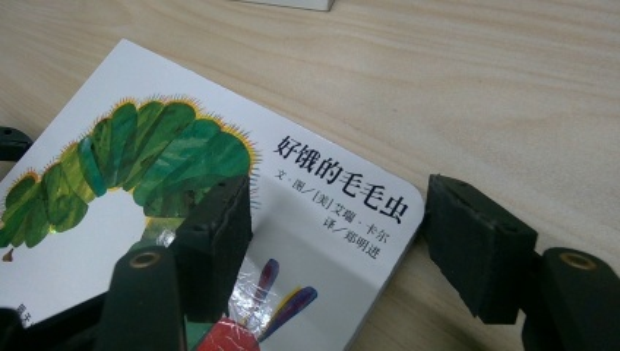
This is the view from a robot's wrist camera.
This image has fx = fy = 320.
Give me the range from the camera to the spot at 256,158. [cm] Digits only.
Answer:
13.6
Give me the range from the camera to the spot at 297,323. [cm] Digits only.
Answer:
10.8
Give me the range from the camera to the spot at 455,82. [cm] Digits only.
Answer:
12.4
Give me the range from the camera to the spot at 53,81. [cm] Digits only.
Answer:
20.9
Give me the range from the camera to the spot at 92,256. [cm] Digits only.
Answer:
14.2
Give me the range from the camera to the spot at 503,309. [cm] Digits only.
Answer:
6.8
